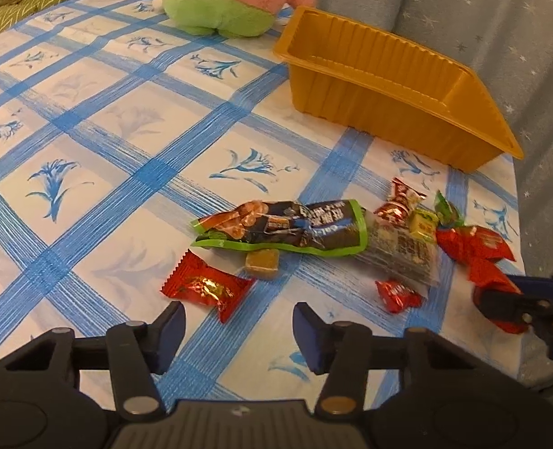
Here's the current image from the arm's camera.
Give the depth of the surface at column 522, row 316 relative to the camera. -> 15.8 cm
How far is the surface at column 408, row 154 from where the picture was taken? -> 33.0 cm
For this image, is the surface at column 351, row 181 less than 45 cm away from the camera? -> Yes
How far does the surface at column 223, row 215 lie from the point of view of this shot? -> 21.5 cm
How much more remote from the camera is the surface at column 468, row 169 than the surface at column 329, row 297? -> 11.3 cm
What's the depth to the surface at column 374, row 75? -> 43.2 cm
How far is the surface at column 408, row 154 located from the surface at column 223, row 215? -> 21.9 cm
